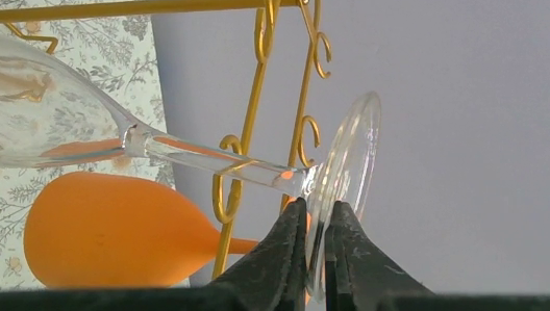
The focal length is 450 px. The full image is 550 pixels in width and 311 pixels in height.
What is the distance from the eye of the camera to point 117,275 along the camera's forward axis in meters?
0.264

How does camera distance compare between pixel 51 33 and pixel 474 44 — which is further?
pixel 474 44

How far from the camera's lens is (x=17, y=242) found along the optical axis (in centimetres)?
48.8

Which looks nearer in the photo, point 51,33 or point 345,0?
point 51,33

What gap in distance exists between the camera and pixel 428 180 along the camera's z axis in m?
0.634

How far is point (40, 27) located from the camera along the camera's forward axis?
20.07 inches

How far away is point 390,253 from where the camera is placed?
2.247 ft

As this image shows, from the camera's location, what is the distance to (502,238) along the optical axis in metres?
0.615

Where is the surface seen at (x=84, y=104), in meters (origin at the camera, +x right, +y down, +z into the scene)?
(-0.070, -0.019, 0.177)

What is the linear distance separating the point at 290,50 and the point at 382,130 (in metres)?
0.180

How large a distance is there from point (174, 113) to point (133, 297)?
73.9 centimetres

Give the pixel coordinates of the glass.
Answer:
[8,110]

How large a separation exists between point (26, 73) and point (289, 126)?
1.725 feet

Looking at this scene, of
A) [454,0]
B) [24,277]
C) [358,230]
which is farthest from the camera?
[454,0]

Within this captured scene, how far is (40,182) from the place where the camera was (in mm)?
514

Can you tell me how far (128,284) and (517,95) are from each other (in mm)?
524

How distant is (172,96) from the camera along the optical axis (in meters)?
0.747

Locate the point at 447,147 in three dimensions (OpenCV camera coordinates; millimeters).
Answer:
(245, -12, 612)
